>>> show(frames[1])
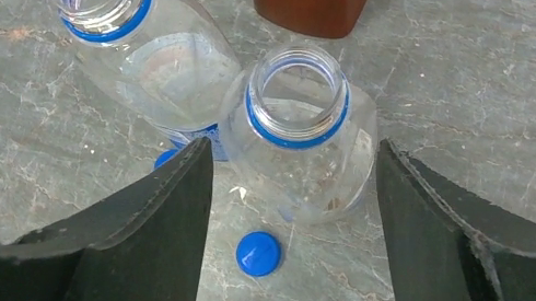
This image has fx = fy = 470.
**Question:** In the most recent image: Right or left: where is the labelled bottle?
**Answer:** Left

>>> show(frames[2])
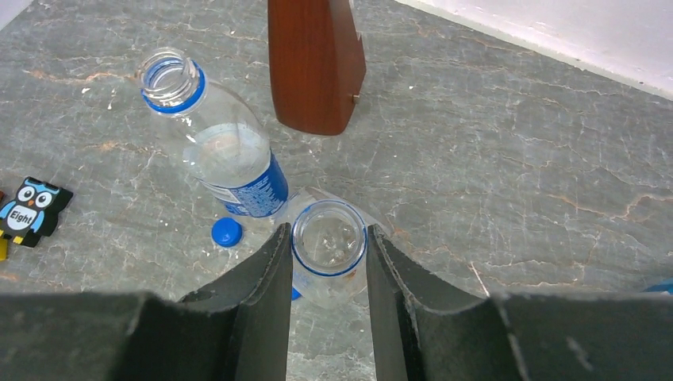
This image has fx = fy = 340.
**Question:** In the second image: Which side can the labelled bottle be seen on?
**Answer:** Left

